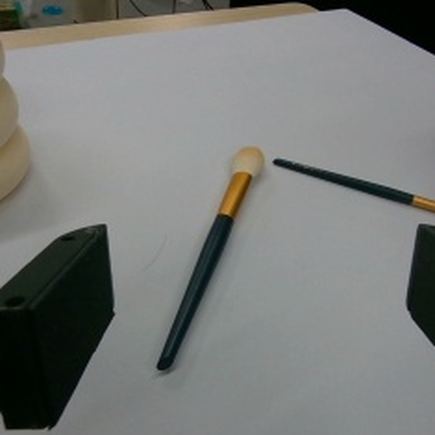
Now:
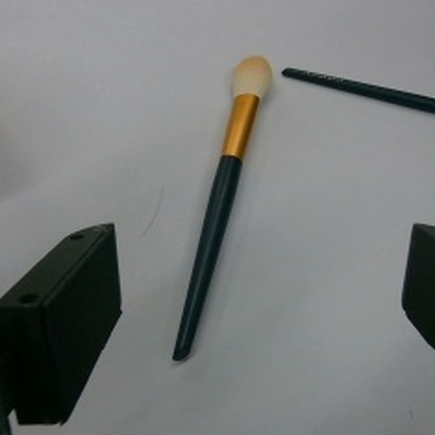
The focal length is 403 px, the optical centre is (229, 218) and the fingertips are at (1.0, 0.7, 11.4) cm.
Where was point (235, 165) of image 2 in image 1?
[227, 222]
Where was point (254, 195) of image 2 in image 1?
[240, 248]
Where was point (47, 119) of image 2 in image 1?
[81, 178]
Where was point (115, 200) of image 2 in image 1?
[125, 241]
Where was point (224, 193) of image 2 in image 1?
[217, 242]
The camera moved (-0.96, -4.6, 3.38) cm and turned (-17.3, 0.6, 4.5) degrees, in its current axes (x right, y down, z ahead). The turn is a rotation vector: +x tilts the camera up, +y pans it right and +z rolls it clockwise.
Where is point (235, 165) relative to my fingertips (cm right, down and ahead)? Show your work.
Same point in image 1: (227, 222)
Lens distortion: small
With the camera's turn undone = (227, 222) rotated by (17.3, -0.6, -4.5) degrees = (218, 97)
Shift in y = 97 - 165 = -68 px
Pixels from centre = 97 - 218 = -121 px
Depth = (focal length * move down - pixels from centre * move ahead) / shift = (403 * (-4.6) - (-121) * 3.38) / (-68) = (-1853.8 - (-408.98)) / (-68) = -1444.82 / (-68) = 21.2 cm
Right of the camera = (x - centre x) * depth / focal length = (235 - 229) * 21.2 / 403 = 0.3 cm
Down from the camera = (y - centre y) * depth / focal length = (165 - 218) * 21.2 / 403 = -2.8 cm
From the fingertips = (right, down, depth) - fingertips = (0.3, -2.8, 21.2) - (1.0, 0.7, 11.4) = (-0.7, -3.5, 9.8) cm
Between the fingers? no
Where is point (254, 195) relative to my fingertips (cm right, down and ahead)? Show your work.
Same point in image 1: (240, 248)
Lens distortion: small
With the camera's turn undone = (240, 248) rotated by (17.3, -0.6, -4.5) degrees = (233, 124)
Shift in y = 124 - 195 = -71 px
Pixels from centre = 124 - 218 = -94 px
Depth = (focal length * move down - pixels from centre * move ahead) / shift = (403 * (-4.6) - (-94) * 3.38) / (-71) = (-1853.8 - (-317.72)) / (-71) = -1536.08 / (-71) = 21.6 cm
Right of the camera = (x - centre x) * depth / focal length = (254 - 229) * 21.6 / 403 = 1.3 cm
Down from the camera = (y - centre y) * depth / focal length = (195 - 218) * 21.6 / 403 = -1.2 cm
From the fingertips = (right, down, depth) - fingertips = (1.3, -1.2, 21.6) - (1.0, 0.7, 11.4) = (0.3, -1.9, 10.2) cm
Between the fingers? no
